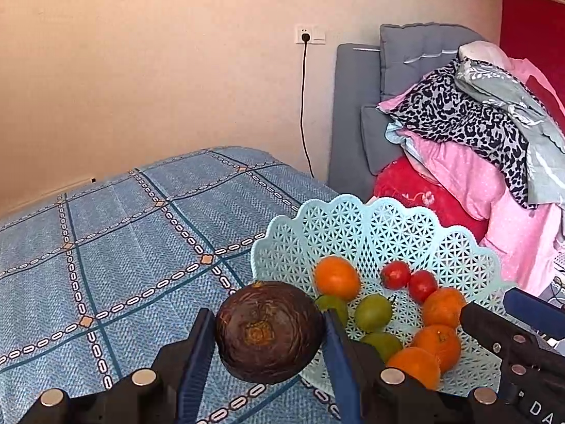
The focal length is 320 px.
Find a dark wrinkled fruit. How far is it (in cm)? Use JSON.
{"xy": [267, 327], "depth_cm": 10.8}
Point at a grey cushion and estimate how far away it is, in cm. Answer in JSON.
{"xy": [379, 150], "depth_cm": 136.7}
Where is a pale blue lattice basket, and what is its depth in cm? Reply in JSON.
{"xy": [370, 236], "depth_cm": 29.5}
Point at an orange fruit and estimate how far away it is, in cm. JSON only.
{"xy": [419, 364], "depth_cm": 14.7}
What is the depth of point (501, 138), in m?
0.865
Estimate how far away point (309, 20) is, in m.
1.133
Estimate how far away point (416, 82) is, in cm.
129.1
